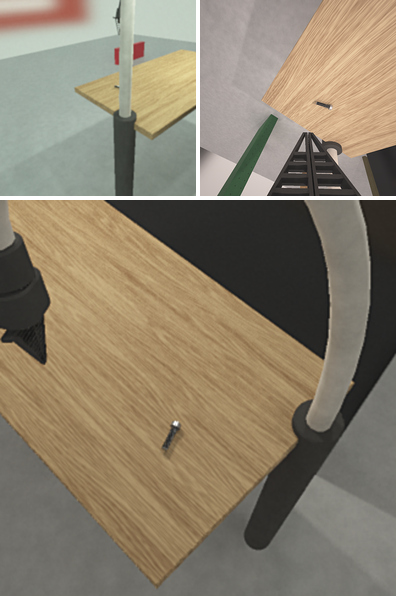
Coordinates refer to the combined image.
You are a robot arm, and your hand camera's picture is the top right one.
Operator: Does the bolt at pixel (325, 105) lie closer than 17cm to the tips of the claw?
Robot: no
